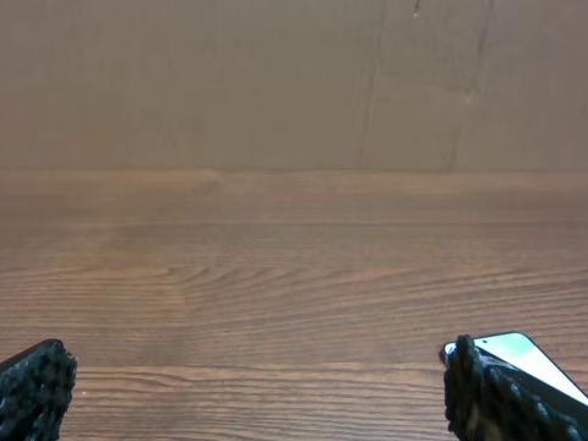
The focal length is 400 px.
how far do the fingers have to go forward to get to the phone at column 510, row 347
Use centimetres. About 16.4cm, forward only.
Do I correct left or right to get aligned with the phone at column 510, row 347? Should be right.
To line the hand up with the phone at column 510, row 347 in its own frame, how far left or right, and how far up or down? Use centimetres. Go 19.3cm to the right and 15.2cm down.
